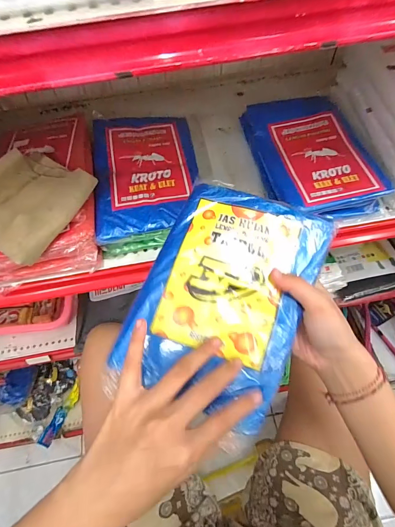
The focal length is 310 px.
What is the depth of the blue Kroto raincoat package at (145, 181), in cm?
39.3
